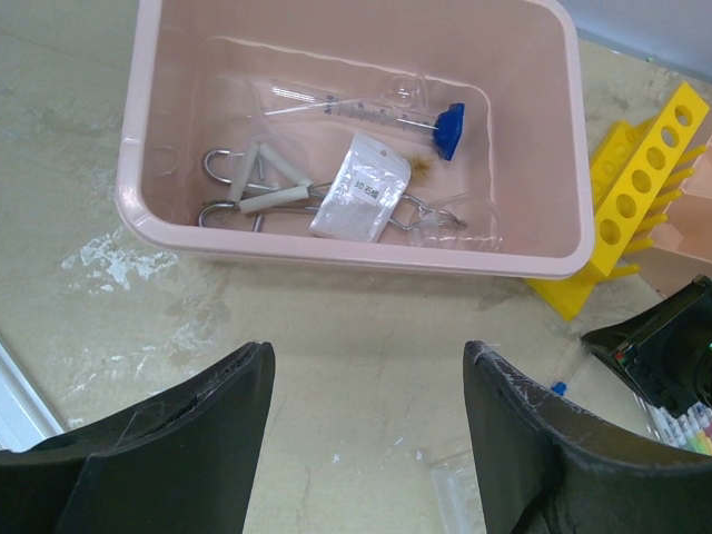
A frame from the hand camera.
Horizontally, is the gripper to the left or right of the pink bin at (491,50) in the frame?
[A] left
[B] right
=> [A]
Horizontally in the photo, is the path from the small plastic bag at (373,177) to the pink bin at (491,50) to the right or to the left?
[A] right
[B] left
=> [A]
